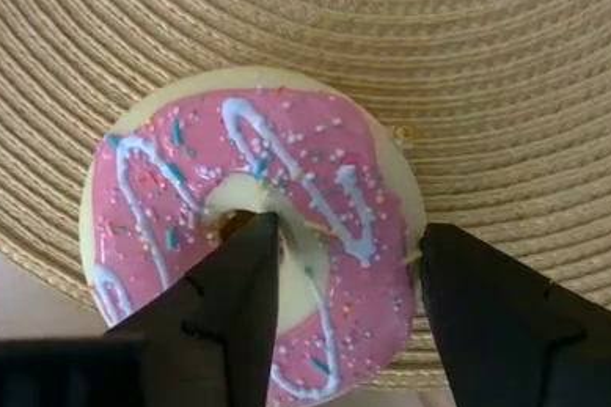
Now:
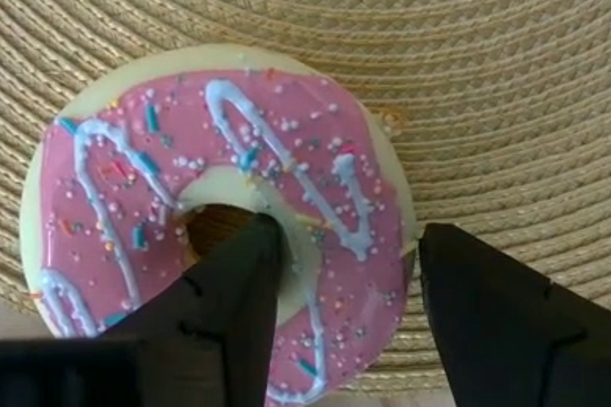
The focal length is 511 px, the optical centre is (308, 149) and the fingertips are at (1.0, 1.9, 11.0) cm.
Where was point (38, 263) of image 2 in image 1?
[92, 261]
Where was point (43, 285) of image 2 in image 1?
[96, 278]
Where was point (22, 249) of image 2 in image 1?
[81, 250]
